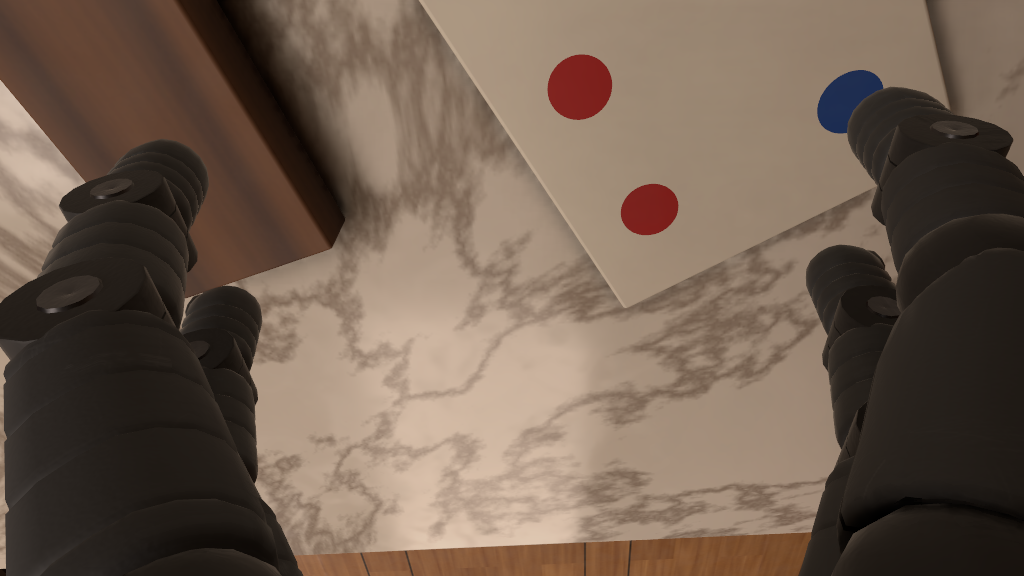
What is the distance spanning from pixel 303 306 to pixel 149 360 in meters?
0.261

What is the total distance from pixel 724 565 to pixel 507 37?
7.360 feet

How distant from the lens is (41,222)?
0.288 metres

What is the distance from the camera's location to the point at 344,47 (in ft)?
0.800

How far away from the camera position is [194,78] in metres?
0.223

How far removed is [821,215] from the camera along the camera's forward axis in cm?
28.8

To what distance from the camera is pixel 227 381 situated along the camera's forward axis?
118 millimetres

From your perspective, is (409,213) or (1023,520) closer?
(1023,520)

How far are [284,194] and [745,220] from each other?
0.667ft

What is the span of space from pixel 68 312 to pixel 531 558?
217.4 cm

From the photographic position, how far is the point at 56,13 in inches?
8.28

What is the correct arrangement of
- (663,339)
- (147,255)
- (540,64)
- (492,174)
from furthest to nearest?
1. (663,339)
2. (492,174)
3. (540,64)
4. (147,255)

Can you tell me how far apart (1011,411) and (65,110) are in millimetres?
288

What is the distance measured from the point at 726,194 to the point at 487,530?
29.1cm

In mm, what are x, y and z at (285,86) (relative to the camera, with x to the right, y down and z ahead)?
(-95, -85, 252)

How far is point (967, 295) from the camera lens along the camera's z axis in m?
0.064

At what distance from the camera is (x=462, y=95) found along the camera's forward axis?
0.255 metres

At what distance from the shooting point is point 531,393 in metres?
0.353

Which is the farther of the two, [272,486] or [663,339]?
[272,486]

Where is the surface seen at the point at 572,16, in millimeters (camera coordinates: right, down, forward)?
(23, -102, 227)

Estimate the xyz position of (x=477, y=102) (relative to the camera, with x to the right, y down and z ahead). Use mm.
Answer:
(-15, -79, 257)

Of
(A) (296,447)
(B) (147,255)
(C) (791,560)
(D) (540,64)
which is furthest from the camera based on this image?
(C) (791,560)

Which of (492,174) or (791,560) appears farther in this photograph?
(791,560)
